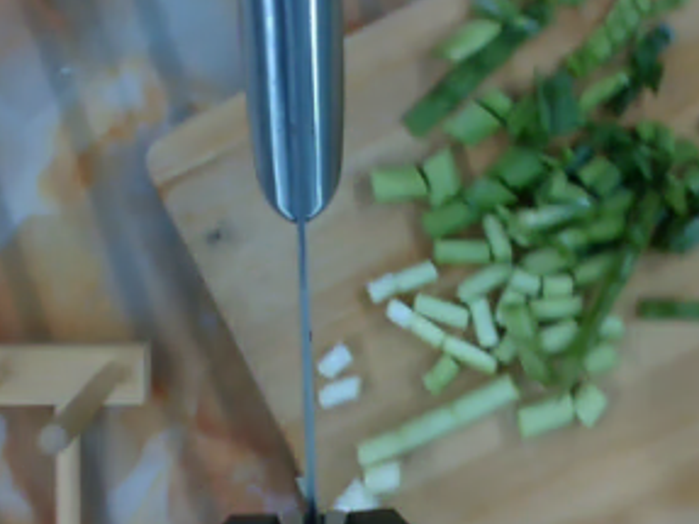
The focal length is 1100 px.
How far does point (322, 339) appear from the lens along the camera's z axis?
0.41 metres

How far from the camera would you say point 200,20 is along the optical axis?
0.42 meters

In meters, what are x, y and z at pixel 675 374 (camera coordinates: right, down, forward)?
(0.121, 0.042, 0.414)

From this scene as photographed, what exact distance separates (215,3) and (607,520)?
0.803ft

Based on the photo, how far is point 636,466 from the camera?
0.42m

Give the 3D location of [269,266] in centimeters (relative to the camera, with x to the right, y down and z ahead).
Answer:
(-3.0, 0.2, 40.7)

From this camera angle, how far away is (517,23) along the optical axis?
39.8 cm

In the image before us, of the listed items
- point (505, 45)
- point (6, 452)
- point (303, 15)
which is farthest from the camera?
point (6, 452)

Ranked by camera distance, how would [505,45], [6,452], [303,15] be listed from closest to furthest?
[303,15], [505,45], [6,452]

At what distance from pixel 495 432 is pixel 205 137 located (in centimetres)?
15.4

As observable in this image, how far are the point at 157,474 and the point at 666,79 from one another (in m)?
0.24

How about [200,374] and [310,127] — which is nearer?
[310,127]

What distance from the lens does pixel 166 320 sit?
0.42m

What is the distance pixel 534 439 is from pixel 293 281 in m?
0.11

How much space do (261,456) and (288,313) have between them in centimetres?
6.2

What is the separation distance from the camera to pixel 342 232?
40.7 cm

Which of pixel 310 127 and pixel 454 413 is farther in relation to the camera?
pixel 454 413

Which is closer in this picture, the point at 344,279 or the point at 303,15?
the point at 303,15

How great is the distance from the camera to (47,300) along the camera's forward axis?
1.391 feet

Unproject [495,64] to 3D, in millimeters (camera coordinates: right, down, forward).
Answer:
(53, -72, 399)

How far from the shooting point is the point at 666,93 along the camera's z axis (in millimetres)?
406

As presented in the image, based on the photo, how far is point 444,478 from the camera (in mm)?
414

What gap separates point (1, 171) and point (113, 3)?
0.254ft
